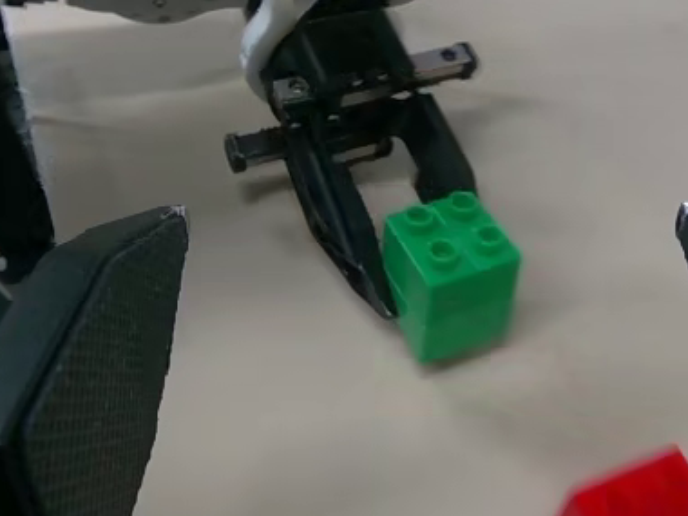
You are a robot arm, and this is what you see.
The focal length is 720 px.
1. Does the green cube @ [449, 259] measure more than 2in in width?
No.
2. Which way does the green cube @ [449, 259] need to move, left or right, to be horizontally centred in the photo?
Left.
